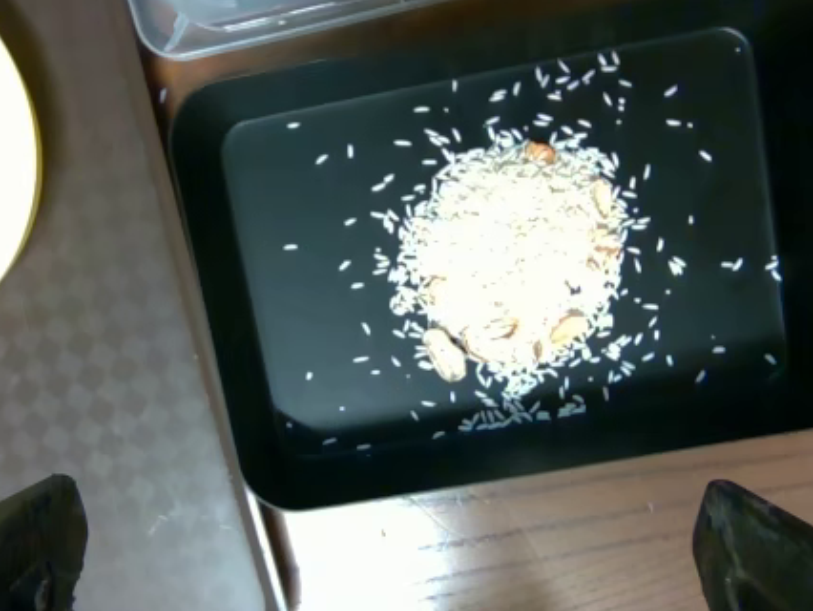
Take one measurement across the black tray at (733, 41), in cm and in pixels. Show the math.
Real size ≈ 19.6 cm
Opposite edges: (493, 33), (575, 465)
Size in the image = √((575 - 493)² + (465 - 33)²) = 440 px
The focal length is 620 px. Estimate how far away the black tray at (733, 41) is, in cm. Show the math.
Depth = focal length × real size / size in the image = 620 × 19.6 / 440 = 27.6 cm
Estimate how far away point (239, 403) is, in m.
0.287
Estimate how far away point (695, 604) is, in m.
0.314
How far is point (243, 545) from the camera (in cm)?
31.4
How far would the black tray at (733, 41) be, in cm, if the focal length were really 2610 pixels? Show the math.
Depth = focal length × real size / size in the image = 2610 × 19.6 / 440 = 116.3 cm
